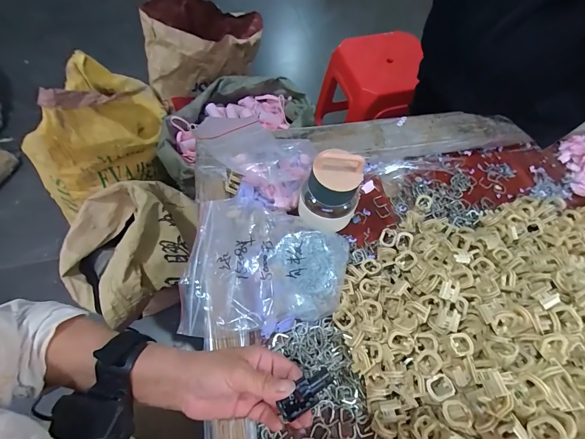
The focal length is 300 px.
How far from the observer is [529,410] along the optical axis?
0.259 meters

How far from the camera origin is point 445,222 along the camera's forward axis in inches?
16.93

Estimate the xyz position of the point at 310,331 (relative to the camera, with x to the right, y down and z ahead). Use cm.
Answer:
(2.2, 13.3, 36.3)

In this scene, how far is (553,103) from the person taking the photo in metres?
0.439

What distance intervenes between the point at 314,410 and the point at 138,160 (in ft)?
2.478

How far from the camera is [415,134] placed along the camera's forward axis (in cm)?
49.3

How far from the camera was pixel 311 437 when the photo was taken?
323 millimetres

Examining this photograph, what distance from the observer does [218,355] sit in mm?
287

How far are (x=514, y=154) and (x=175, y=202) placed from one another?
2.443ft

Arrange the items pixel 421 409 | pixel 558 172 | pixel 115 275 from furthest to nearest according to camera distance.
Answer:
pixel 115 275 → pixel 558 172 → pixel 421 409

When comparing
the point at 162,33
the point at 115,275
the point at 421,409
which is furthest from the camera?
the point at 162,33

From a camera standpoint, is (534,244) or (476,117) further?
(476,117)

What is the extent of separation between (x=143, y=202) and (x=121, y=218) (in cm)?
14.8

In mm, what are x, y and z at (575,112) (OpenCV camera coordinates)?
(412, -155, 443)

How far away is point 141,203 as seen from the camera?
26.49 inches

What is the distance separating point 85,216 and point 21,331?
1.791ft

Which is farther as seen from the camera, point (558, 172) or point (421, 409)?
point (558, 172)

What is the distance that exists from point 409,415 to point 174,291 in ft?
2.161

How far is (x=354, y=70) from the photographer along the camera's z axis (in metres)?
0.999

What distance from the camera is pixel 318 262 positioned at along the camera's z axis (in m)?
0.390

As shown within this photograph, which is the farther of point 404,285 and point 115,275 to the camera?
point 115,275

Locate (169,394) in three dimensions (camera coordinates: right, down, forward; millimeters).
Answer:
(-111, 158, 274)

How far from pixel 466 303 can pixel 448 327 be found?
3.9 centimetres
